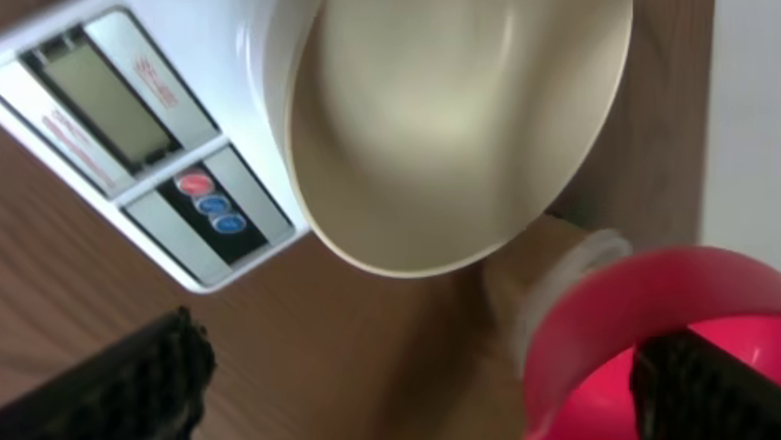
depth at the white scale located at (122, 82) ... 8.2 in
lateral gap to the white scale located at (122, 82) ... 4.6 in to the left
